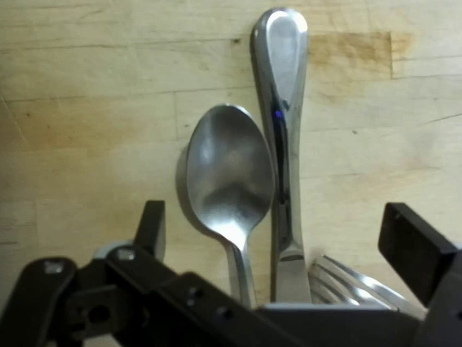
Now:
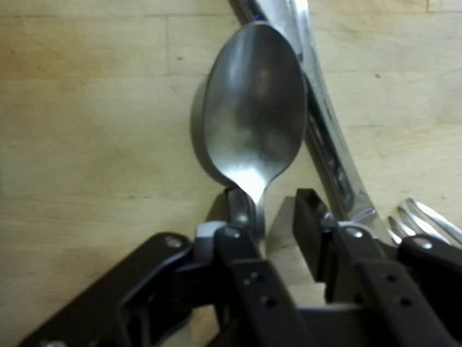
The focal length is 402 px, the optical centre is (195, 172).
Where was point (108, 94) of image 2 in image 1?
[128, 157]
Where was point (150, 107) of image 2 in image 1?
[163, 166]
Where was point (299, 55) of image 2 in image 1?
[286, 118]
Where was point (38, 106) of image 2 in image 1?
[69, 170]
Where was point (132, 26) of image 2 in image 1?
[146, 101]
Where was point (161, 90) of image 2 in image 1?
[171, 152]
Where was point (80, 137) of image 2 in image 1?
[104, 194]
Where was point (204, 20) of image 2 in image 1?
[206, 93]
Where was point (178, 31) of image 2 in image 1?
[184, 103]
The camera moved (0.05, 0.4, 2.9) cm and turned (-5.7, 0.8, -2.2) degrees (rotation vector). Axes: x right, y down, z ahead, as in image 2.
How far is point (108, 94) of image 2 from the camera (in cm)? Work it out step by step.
Same point in image 1: (128, 157)
Lens distortion: small
With the camera's turn undone = (128, 157) rotated by (5.7, -0.8, 2.2) degrees = (123, 114)
Disparity in y = 114 - 94 = 20 px
Pixels from centre = 114 - 172 = -58 px
Depth = (focal length * move down - pixels from centre * move ahead) / disparity = (402 * 0.4 - (-58) * 2.9) / 20 = (160.8 - (-168.2)) / 20 = 329 / 20 = 16.4 cm
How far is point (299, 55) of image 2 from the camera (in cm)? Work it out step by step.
Same point in image 1: (286, 118)
Lens distortion: small
With the camera's turn undone = (286, 118) rotated by (5.7, -0.8, 2.2) degrees = (285, 80)
Disparity in y = 80 - 55 = 25 px
Pixels from centre = 80 - 172 = -92 px
Depth = (focal length * move down - pixels from centre * move ahead) / disparity = (402 * 0.4 - (-92) * 2.9) / 25 = (160.8 - (-266.8)) / 25 = 427.6 / 25 = 17.1 cm
